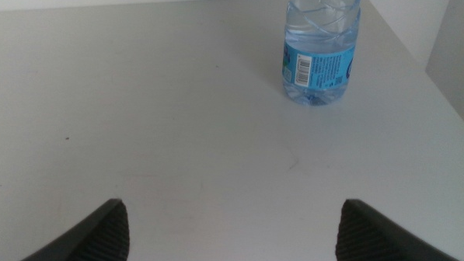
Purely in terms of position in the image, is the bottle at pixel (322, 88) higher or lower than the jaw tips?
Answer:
higher
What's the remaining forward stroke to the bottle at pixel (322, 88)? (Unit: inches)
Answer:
8.8 in
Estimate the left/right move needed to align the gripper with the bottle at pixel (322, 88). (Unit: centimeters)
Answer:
right by 9.4 cm
